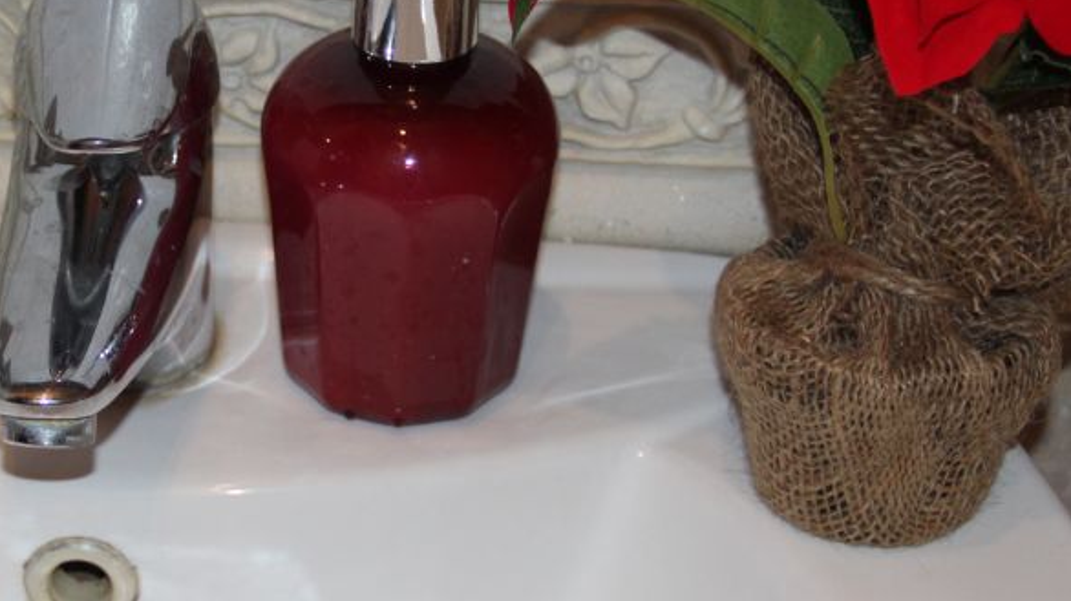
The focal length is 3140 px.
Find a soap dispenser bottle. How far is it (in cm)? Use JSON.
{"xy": [406, 170], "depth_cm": 84.4}
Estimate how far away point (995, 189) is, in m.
0.793
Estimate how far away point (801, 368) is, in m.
0.815
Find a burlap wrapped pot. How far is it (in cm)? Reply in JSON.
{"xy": [911, 293], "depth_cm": 80.5}
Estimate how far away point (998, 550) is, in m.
0.845
